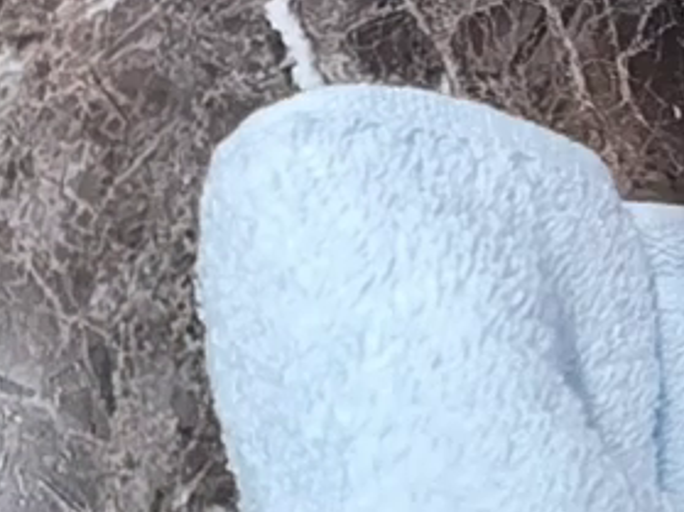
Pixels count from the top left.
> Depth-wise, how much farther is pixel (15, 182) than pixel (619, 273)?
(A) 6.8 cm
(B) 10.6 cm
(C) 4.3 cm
C
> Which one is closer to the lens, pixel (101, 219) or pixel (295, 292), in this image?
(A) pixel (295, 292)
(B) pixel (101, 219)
A
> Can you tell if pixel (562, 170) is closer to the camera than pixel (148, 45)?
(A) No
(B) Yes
B
